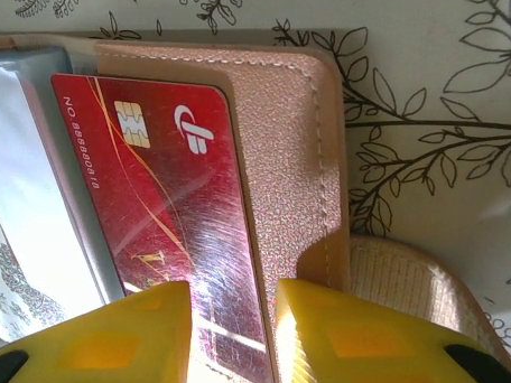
> The open card holder seen at (298, 146) right of the gripper? Write 1 for yes and 0 for no.
1
> Must the jaws be moved left so they line up with the red credit card seen at (169, 190)? Write 1 for yes and 0 for no.
1
> Please report the up or down distance, in the wrist camera image, between the gripper's pointing line and the open card holder seen at (298, 146).
Up 4 cm.
> How far forward, along the gripper's axis, is the red credit card seen at (169, 190) from the tips of the jaws?
2 cm.
